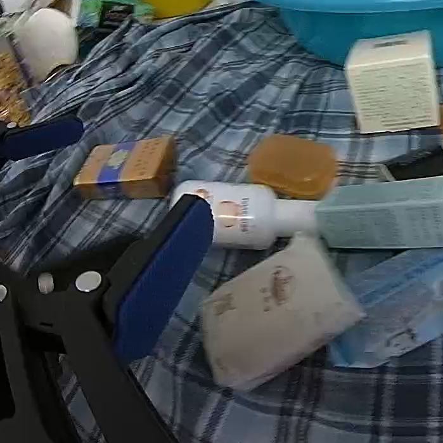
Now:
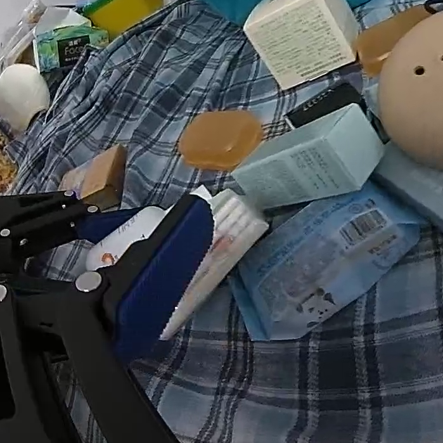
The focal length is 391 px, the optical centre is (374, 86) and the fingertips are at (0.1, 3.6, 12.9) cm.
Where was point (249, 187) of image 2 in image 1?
[334, 225]
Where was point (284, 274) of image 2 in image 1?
[384, 312]
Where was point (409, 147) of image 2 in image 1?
out of view
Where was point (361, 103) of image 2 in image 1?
out of view
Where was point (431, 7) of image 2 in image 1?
out of view
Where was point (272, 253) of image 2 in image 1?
[368, 291]
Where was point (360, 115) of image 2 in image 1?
out of view
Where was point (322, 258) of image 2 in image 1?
[419, 303]
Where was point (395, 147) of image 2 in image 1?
out of view
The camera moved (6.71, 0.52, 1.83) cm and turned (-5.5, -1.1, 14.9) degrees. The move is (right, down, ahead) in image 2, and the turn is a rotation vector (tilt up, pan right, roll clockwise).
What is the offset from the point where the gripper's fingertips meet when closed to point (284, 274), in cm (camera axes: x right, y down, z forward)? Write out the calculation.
Match in image 1: (384, 312)
Lens distortion: too large to triangulate
Depth ≈ 14.1 cm
Right of the camera ≈ -3.6 cm
Down from the camera ≈ 7.6 cm
From the fingertips = (right, down, depth) − fingertips = (-3.6, 7.6, 14.1) − (0.1, 3.6, 12.9) = (-3.7, 4.0, 1.2) cm
Would closing now pinch that exact spot? no
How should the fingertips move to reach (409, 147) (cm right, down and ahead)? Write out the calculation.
Match in image 1: out of view, so can't triangulate
Depth ≈ 16.2 cm
Right of the camera = (x − centre x) × depth / focal length = (409 − 374) × 16.2 / 391 = 1.5 cm
Down from the camera = (y − centre y) × depth / focal length = (147 − 86) × 16.2 / 391 = 2.5 cm
From the fingertips = (right, down, depth) − fingertips = (1.5, 2.5, 16.2) − (0.1, 3.6, 12.9) = (1.4, -1.1, 3.3) cm
Would closing now pinch that exact spot? no
